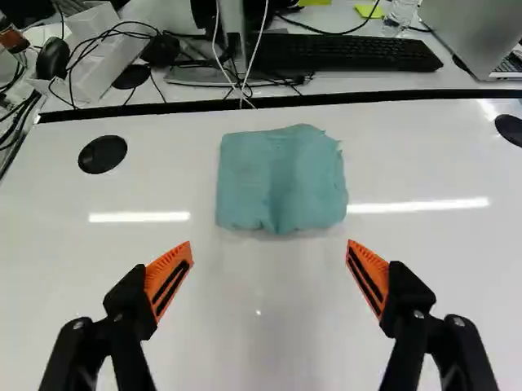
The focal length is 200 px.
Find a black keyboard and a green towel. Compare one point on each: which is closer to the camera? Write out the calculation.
Black keyboard: at (281, 52), depth: about 42.8 cm
Green towel: at (281, 185), depth: about 30.8 cm
Depths: 30.8 < 42.8
Closer: green towel
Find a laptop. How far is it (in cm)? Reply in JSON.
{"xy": [481, 30], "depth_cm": 39.7}
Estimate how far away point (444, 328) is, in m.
0.100
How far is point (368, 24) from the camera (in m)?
0.537
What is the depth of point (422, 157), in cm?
35.8
